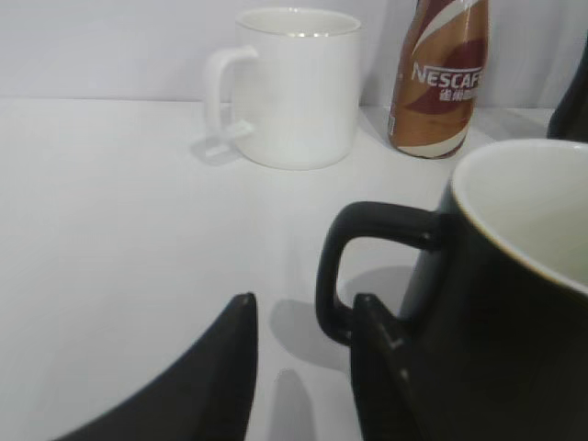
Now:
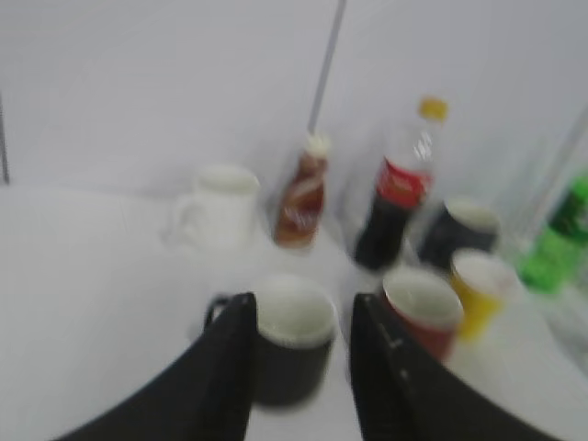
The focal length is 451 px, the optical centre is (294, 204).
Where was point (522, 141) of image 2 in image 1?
out of view
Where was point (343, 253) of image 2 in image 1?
hidden
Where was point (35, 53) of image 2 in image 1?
out of view
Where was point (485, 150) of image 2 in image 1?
out of view
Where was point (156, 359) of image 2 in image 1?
hidden
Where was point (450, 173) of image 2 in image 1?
out of view
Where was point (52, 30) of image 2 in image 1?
out of view
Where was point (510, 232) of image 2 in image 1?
out of view
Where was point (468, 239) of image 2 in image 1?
out of view
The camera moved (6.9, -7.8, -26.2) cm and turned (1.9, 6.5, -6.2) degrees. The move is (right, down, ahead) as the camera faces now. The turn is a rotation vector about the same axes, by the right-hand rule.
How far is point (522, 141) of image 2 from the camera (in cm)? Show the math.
In image 1: out of view, so can't triangulate
Depth by eye ≈ 69.2 cm
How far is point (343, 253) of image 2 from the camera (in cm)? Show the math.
In image 1: hidden, so can't triangulate
Depth by eye ≈ 62.5 cm
